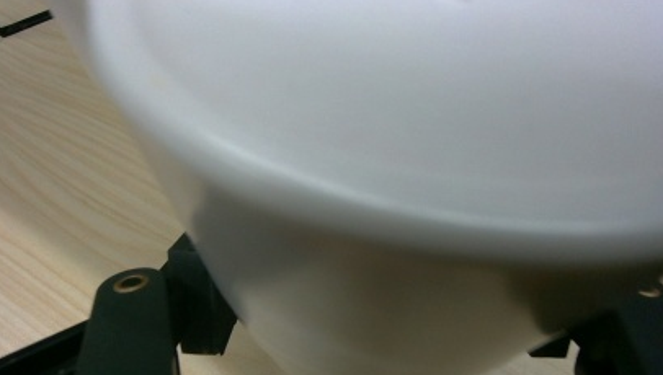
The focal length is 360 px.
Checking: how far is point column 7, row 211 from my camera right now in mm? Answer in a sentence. Point column 7, row 211 lies at roughly 201 mm from the camera.
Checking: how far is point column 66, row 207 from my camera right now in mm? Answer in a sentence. Point column 66, row 207 lies at roughly 207 mm from the camera.
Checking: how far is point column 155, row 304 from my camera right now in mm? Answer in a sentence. Point column 155, row 304 lies at roughly 60 mm from the camera.
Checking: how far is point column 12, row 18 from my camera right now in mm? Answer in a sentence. Point column 12, row 18 lies at roughly 315 mm from the camera.
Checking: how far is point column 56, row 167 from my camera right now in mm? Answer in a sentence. Point column 56, row 167 lies at roughly 223 mm from the camera.
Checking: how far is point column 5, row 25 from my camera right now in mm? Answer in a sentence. Point column 5, row 25 lies at roughly 308 mm from the camera.
